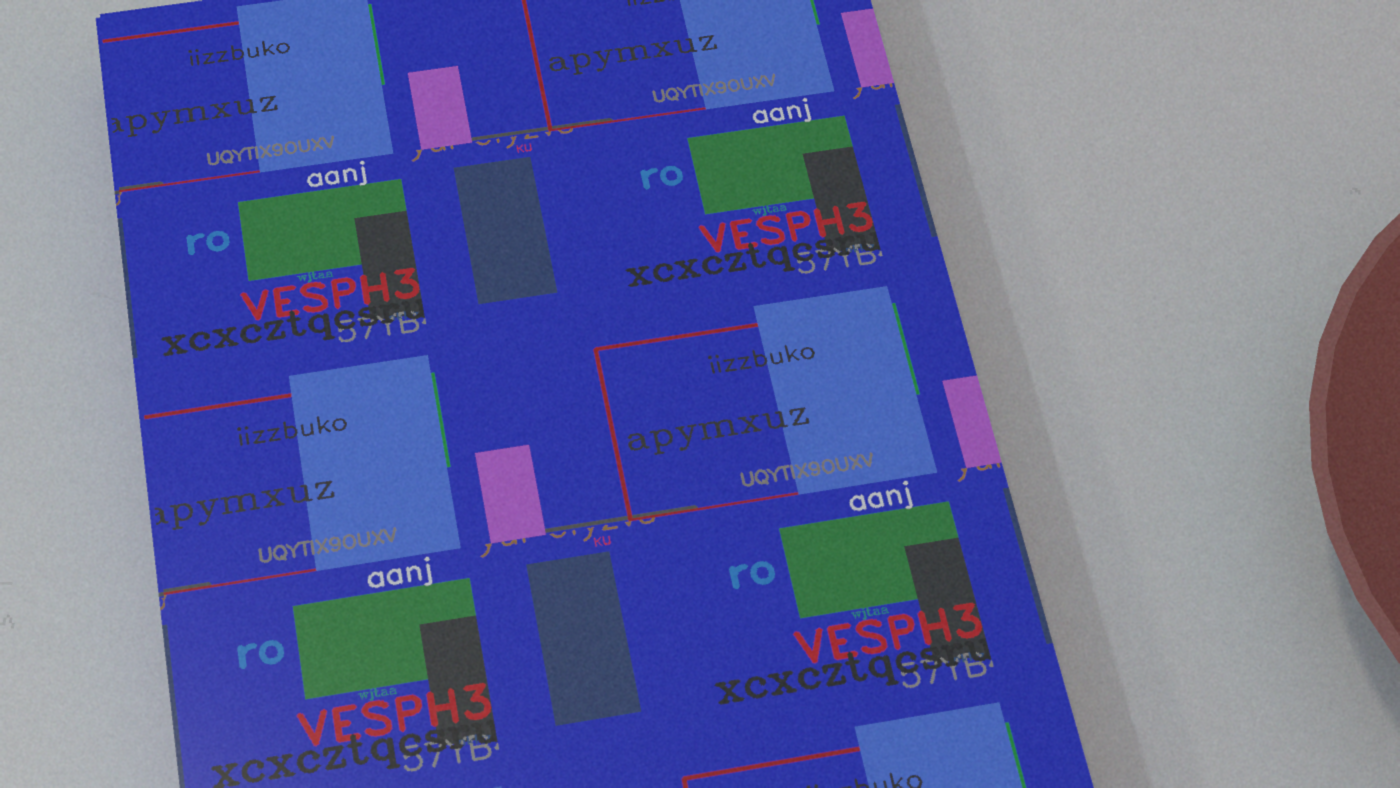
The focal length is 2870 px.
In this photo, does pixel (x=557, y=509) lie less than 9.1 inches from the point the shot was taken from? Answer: nope
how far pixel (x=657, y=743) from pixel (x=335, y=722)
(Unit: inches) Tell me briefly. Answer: The straight-line distance between pixel (x=657, y=743) and pixel (x=335, y=722) is 2 inches.
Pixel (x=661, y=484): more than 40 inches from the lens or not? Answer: nope
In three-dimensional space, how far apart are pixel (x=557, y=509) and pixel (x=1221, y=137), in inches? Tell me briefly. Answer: Between pixel (x=557, y=509) and pixel (x=1221, y=137), the distance is 6 inches.
